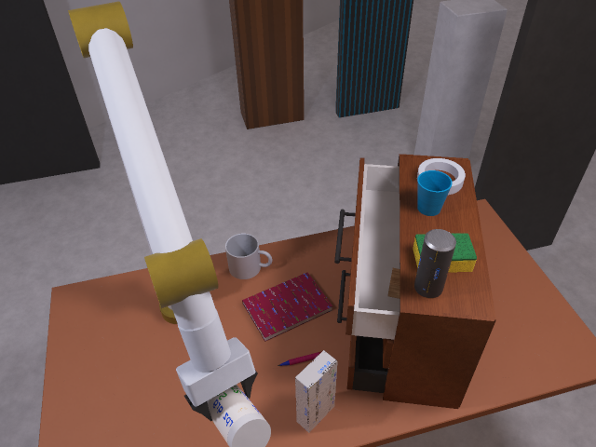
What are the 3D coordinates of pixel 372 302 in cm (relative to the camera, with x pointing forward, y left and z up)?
(109.2, -15.4, -16.3)

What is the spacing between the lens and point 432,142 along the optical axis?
2833 millimetres

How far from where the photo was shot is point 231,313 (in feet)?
4.432

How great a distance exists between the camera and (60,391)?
120.1cm

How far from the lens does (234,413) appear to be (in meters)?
0.736

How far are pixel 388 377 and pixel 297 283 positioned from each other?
387mm

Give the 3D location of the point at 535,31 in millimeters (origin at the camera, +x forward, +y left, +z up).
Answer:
(1753, -793, 641)

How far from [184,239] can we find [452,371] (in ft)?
2.124

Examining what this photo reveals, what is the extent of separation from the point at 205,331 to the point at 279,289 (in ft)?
2.257

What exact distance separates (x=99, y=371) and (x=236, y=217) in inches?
65.15

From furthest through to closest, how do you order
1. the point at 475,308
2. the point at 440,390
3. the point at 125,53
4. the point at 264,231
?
1. the point at 264,231
2. the point at 440,390
3. the point at 475,308
4. the point at 125,53

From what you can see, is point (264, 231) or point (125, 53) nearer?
point (125, 53)

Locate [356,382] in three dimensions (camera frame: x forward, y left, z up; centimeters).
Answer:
(116.1, -12.8, -35.0)

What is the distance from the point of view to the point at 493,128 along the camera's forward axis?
205.4 cm

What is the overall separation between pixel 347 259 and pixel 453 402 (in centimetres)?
39.1

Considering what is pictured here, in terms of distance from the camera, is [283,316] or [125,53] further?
[283,316]

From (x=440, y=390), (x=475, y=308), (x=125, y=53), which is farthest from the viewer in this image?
(x=440, y=390)

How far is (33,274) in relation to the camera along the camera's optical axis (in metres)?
2.574

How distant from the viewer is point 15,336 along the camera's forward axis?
7.598 feet

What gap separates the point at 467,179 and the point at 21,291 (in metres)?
2.174

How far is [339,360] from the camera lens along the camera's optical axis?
4.091 feet

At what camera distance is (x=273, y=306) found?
4.409ft

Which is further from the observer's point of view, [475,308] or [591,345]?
[591,345]
